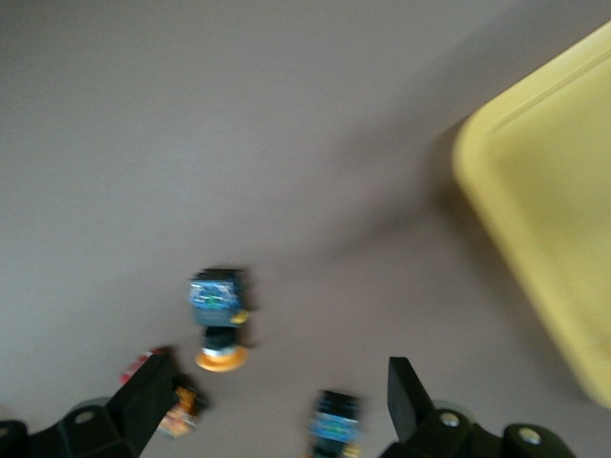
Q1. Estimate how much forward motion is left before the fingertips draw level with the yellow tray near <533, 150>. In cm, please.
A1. 11.0 cm or so.

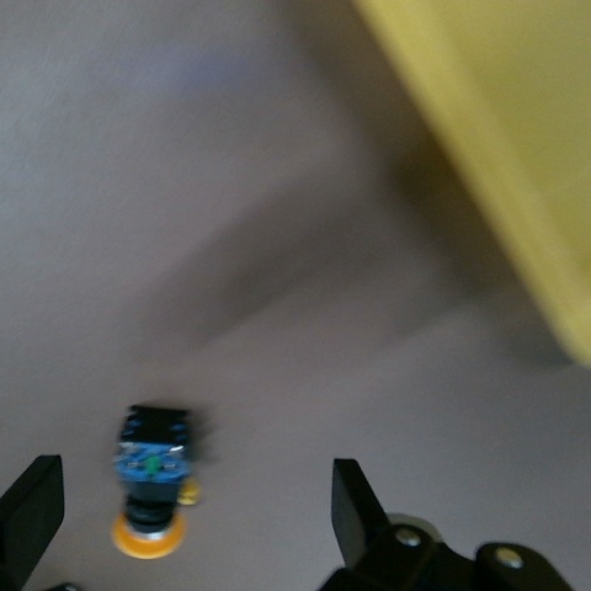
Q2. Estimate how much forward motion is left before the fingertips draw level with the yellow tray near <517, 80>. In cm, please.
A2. 4.1 cm or so.

